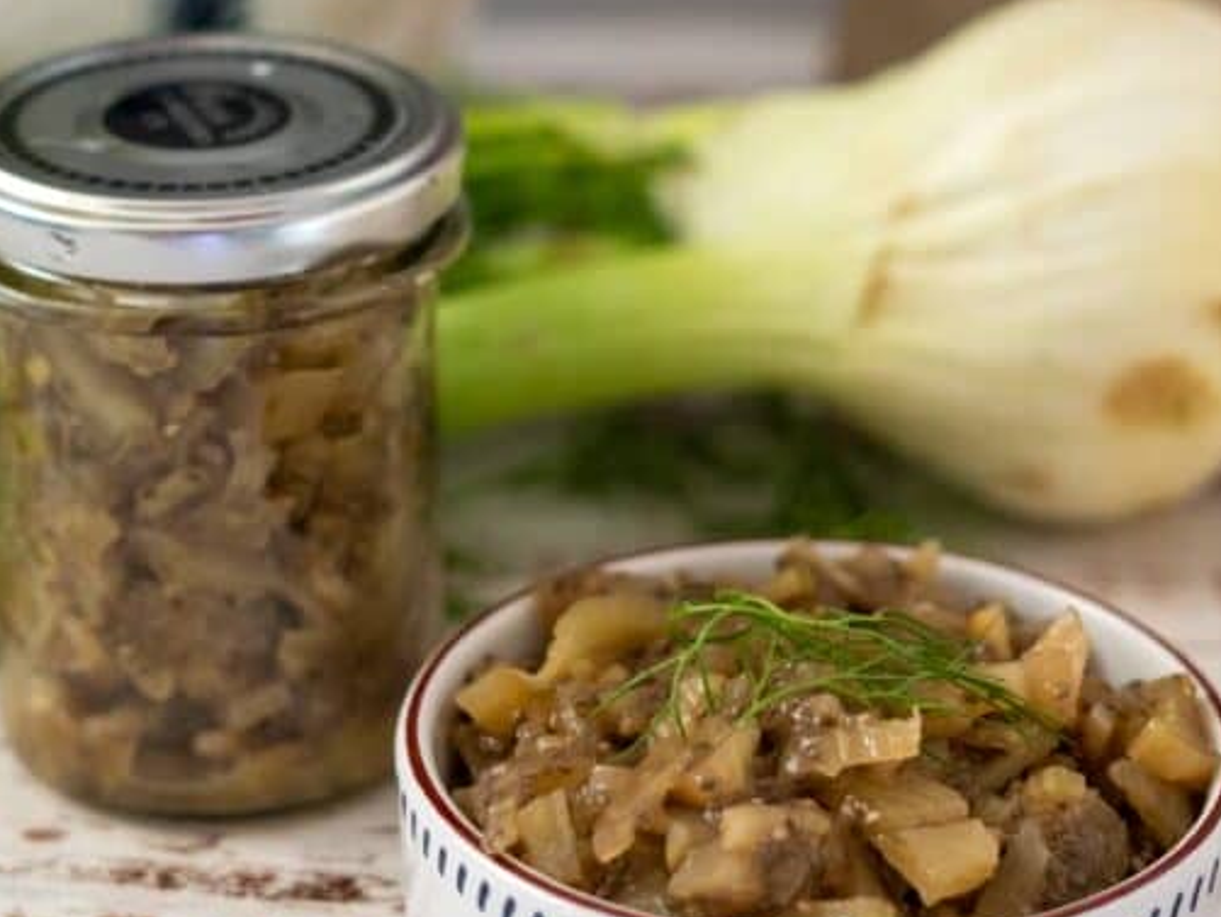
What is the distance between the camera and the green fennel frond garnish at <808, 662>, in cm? 58.5cm from the camera.
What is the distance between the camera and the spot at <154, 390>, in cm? 61.1cm from the camera.
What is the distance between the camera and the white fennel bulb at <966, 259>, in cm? 70.8cm from the camera.
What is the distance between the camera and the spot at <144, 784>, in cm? 63.4cm from the camera.
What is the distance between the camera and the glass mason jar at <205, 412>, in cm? 61.2cm from the camera.
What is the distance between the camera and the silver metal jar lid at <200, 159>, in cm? 61.8cm from the camera.
